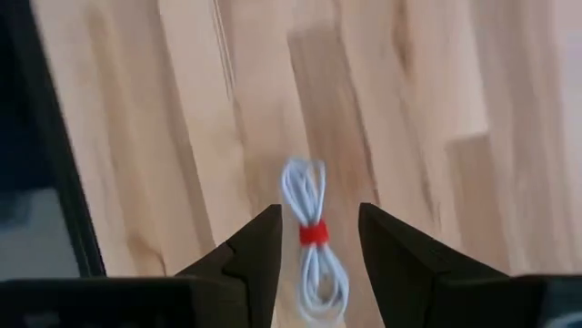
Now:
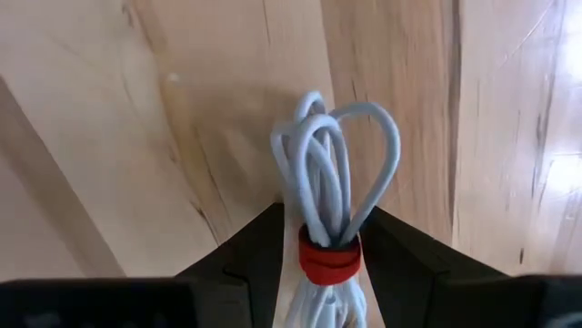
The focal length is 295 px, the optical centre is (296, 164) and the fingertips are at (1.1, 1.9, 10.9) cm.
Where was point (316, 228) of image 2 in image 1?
[299, 218]
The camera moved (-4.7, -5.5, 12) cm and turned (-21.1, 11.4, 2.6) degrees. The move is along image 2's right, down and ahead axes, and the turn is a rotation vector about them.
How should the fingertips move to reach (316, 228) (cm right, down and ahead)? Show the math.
Same point in image 1: (299, 218)
Lens distortion: small
Without the rotation = (299, 218) rotated by (21.1, -11.4, -2.6) degrees = (239, 109)
Shift in y = 109 − 228 = -119 px
Pixels from centre = 109 − 164 = -55 px
Depth = (focal length × move down − pixels from centre × move ahead) ÷ shift = (295 × (-5.5) − (-55) × 12) ÷ (-119) = (-1622.5 − (-660)) ÷ (-119) = -962.5 ÷ (-119) = 8.1 cm
Right of the camera = (x − centre x) × depth ÷ focal length = (316 − 296) × 8.1 ÷ 295 = 0.5 cm
Down from the camera = (y − centre y) × depth ÷ focal length = (228 − 164) × 8.1 ÷ 295 = 1.8 cm
From the fingertips = (right, down, depth) − fingertips = (0.5, 1.8, 8.1) − (1.1, 1.9, 10.9) = (-0.6, -0.1, -2.8) cm
Is that point where the fingertips would close? maybe
